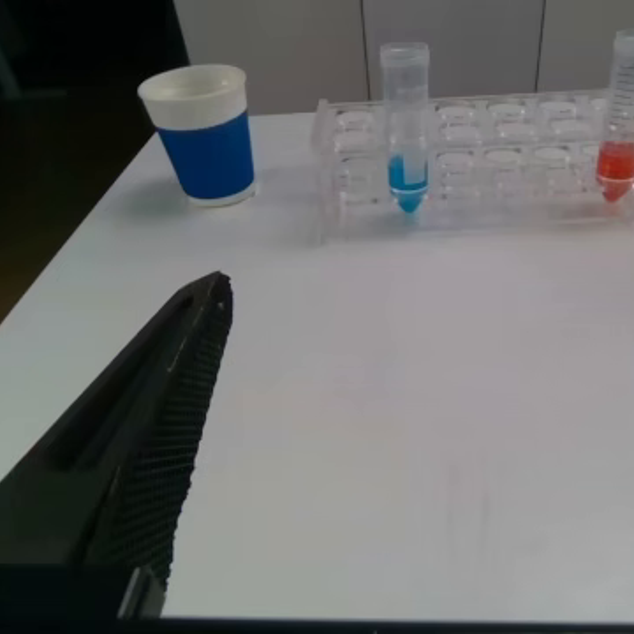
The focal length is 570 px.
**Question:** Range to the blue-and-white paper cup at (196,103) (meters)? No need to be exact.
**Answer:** 0.40

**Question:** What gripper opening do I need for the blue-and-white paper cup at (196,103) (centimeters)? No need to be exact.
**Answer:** 6

